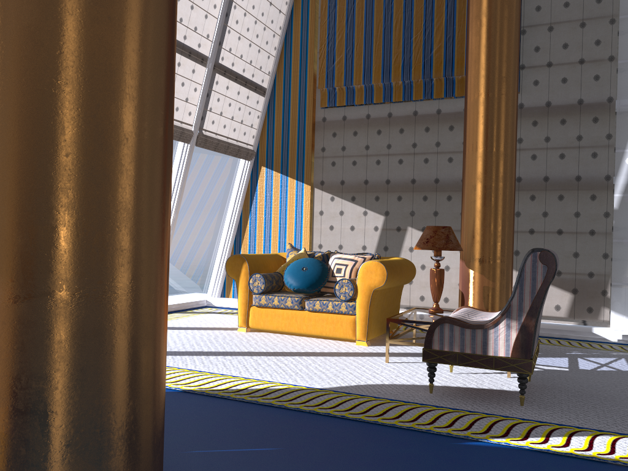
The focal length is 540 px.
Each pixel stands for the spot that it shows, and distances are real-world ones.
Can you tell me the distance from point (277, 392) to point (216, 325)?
111 inches

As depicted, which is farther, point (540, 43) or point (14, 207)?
point (540, 43)

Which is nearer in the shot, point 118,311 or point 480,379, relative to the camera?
point 118,311

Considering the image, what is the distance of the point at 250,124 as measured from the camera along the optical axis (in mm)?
7841

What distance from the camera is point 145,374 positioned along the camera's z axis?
1.24m

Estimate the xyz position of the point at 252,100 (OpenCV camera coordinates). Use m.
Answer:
(-1.04, -1.99, 7.72)

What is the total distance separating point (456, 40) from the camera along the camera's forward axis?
6.84 metres

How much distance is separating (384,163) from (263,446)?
528 cm

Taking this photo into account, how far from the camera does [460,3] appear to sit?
6831mm

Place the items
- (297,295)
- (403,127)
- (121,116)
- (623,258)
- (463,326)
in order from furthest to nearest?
(403,127), (623,258), (297,295), (463,326), (121,116)

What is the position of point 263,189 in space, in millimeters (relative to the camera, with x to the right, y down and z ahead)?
(-925, -764, 8075)

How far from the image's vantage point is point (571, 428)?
2.96 m

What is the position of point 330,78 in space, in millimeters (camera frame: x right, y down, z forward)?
(70, -2257, 7528)

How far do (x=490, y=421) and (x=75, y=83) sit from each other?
2.75 metres

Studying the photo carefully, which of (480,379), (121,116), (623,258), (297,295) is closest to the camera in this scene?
(121,116)

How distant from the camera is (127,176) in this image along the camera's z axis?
46.5 inches

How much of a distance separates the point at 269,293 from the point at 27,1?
4706 millimetres

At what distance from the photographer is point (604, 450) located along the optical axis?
2.65 m

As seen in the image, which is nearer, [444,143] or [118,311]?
[118,311]

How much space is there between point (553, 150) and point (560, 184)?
423 millimetres

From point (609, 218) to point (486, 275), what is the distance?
2223 mm

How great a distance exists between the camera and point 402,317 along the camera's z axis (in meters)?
10.1

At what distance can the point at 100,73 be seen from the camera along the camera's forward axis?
1131 mm
